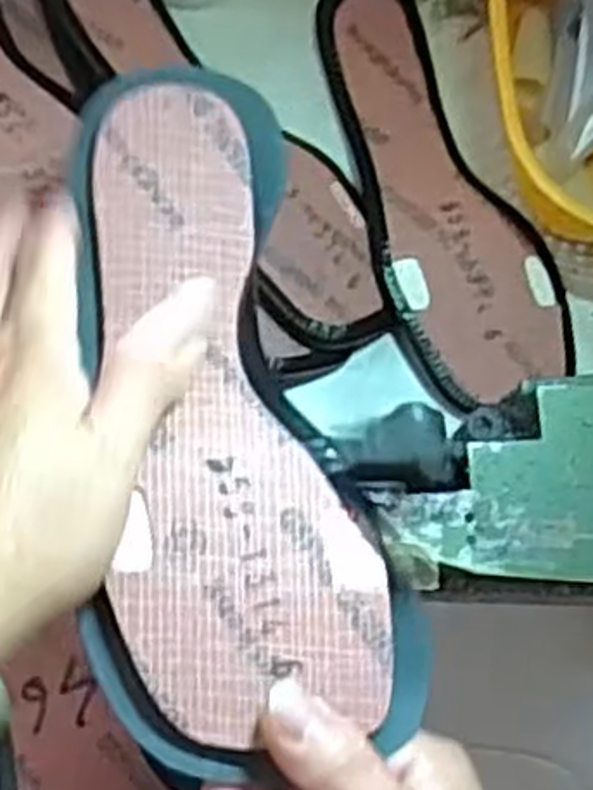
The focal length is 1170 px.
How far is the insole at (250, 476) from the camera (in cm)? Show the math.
Edges: (79, 124), (269, 783)
Real span ≈ 21.6 cm
Span in the image = √((269 - 79)² + (783 - 124)²) = 686 px
Distance = focal length · real span / span in the image = 1170 · 21.6 / 686 = 36.8 cm
